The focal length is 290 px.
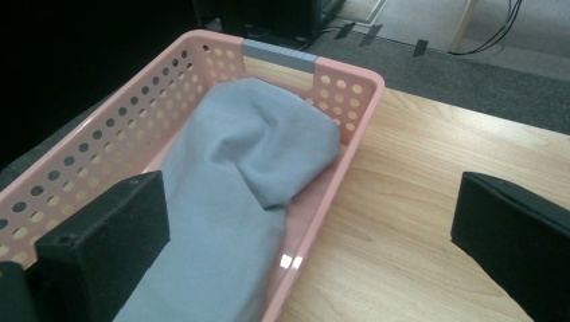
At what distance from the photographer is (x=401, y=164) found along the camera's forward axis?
0.945ft

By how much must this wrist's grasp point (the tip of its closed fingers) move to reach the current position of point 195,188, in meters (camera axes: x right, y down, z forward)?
(-0.078, 0.015, 0.115)

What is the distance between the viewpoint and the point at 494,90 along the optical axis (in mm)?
1223

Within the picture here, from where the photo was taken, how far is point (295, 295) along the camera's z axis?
0.748 feet

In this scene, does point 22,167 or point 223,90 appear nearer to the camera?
point 223,90

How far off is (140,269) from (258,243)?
0.493ft

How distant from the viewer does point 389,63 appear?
4.510 ft

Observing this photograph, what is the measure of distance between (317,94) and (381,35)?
1.44 m

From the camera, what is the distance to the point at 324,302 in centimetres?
22.3

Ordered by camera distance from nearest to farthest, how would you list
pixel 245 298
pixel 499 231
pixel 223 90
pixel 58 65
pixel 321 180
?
pixel 499 231 < pixel 245 298 < pixel 321 180 < pixel 223 90 < pixel 58 65

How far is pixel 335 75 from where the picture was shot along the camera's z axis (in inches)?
10.17

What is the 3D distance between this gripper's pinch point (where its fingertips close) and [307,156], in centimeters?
15.3

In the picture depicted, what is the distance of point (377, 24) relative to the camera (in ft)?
5.14

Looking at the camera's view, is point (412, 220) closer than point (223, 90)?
Yes

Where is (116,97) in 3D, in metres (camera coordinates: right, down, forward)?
(-0.147, -0.056, 0.254)

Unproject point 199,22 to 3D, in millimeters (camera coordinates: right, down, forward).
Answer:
(-360, -590, 1236)

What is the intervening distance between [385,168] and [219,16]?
134.3cm

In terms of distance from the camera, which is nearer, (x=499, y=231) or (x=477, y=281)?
(x=499, y=231)

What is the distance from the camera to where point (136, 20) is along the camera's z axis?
3.709 feet

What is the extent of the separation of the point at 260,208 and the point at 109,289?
0.17 m

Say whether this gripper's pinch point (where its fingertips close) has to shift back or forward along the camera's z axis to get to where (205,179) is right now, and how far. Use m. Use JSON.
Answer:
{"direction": "forward", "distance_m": 0.117}

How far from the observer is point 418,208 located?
260 mm

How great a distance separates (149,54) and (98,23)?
9.11 inches

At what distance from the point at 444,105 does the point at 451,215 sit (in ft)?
0.45

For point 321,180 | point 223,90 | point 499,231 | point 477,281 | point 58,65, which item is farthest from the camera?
point 58,65

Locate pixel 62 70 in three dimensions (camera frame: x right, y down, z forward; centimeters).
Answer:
(-77.6, -31.7, 101.4)

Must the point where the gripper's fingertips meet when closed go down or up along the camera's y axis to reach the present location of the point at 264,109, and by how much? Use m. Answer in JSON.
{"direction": "up", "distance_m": 0.056}
